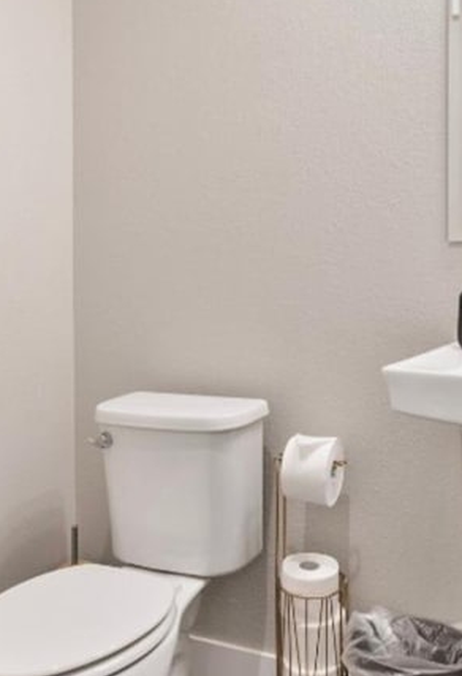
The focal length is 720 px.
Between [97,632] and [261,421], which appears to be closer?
[97,632]

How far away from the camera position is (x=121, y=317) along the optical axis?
197 cm

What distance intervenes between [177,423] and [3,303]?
1.90 feet

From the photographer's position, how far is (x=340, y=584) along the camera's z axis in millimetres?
1610

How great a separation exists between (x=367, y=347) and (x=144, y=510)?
2.02 ft

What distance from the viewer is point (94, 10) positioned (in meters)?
1.95

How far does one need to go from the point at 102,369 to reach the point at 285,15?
1.03 meters

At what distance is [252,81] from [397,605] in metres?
1.26

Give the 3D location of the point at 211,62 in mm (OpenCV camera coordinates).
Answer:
(-46, -686, 1772)

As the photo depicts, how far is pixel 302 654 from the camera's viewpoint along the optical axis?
1.59m

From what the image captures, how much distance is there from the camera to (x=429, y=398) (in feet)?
3.62

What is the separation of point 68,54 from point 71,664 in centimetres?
152

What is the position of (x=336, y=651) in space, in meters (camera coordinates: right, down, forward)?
(0.23, 0.67, 1.59)

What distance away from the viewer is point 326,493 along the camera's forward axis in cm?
153

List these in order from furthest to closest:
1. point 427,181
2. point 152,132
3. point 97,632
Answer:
point 152,132 > point 427,181 > point 97,632

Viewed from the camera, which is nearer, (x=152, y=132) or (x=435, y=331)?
(x=435, y=331)

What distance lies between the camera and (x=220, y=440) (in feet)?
5.26

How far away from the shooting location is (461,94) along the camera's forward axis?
4.82 ft

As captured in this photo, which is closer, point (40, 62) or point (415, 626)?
point (415, 626)

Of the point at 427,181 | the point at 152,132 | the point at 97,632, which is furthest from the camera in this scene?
the point at 152,132

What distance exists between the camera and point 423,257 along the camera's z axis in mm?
1538

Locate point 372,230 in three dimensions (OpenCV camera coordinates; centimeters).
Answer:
(32, -24, 159)

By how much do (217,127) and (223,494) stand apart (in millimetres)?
876
